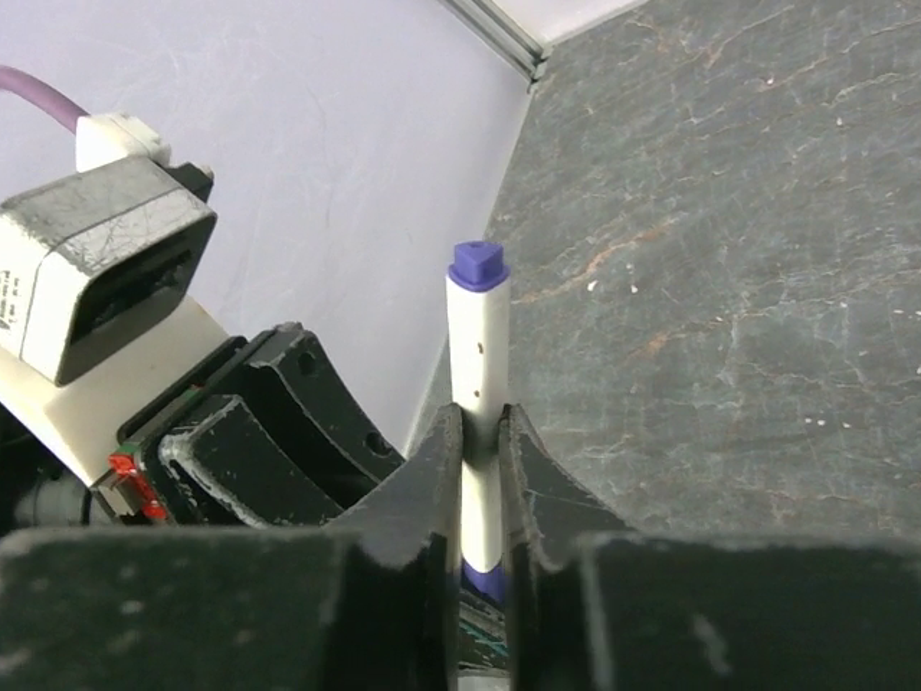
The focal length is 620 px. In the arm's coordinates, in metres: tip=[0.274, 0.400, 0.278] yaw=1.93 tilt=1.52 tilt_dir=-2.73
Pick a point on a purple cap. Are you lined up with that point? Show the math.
Purple cap: at (478, 272)
Going straight down, the gripper lands at: (483, 417)
Gap right in the picture ≈ 0.026 m
Gap up in the picture ≈ 0.014 m
Picture right, in the arm's axes = (cos(yaw), sin(yaw)) = (cos(1.93), sin(1.93)) = (-0.352, 0.936)
Picture up, in the arm's axes = (-sin(yaw), cos(yaw)) = (-0.936, -0.352)
Move = gap right × picture right + gap up × picture up = 0.026 × (-0.352, 0.936) + 0.014 × (-0.936, -0.352) = (-0.022, 0.019) m
New position = tip + move = (0.274, 0.400) + (-0.022, 0.019) = (0.252, 0.419) m
Length of the move = √((-0.022)² + 0.019²) = 0.029 m
Lined up (within 0.02 m)? 0.029 ≥ 0.02, so no
